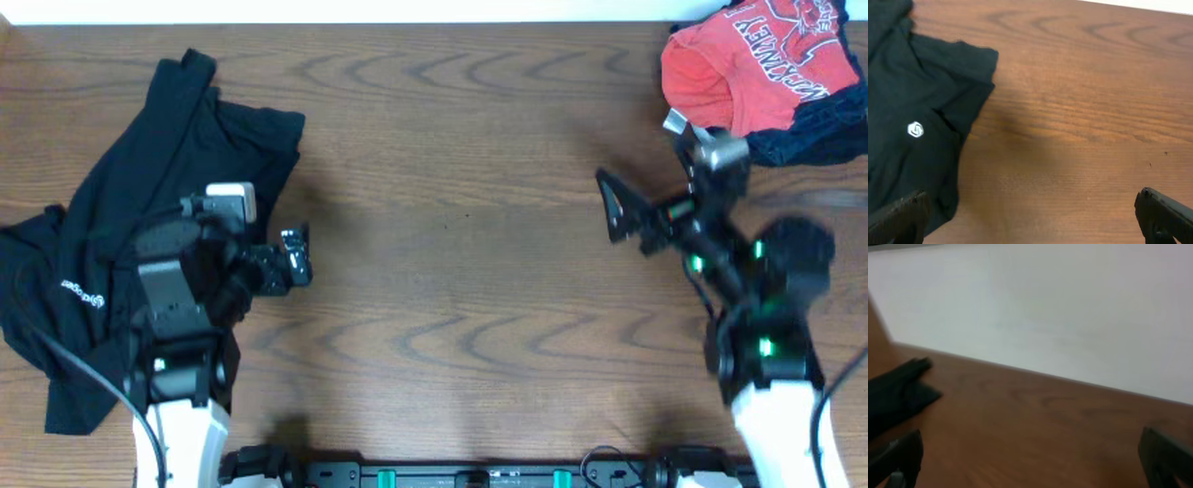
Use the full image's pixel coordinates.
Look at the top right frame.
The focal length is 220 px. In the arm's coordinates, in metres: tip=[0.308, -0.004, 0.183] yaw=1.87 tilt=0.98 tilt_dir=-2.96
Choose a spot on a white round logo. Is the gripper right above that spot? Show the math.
White round logo: at (915, 130)
Going straight down, the gripper lands at: (1004, 229)
Error right in the image: about -0.117 m
Error up in the image: about 0.104 m
Image right, in the arm's axes = (cos(yaw), sin(yaw)) = (cos(1.87), sin(1.87)) = (-0.295, 0.956)
Image up, in the arm's axes = (-sin(yaw), cos(yaw)) = (-0.956, -0.295)
Move = error right * image right + error up * image up = -0.117 * (-0.295, 0.956) + 0.104 * (-0.956, -0.295) = (-0.065, -0.143) m
Target = tip + move = (0.308, -0.004) + (-0.065, -0.143) = (0.243, -0.147) m
Length of the move = sqrt((-0.065)^2 + (-0.143)^2) = 0.157 m
Lined up (within 0.02 m)? 0.157 >= 0.02, so no
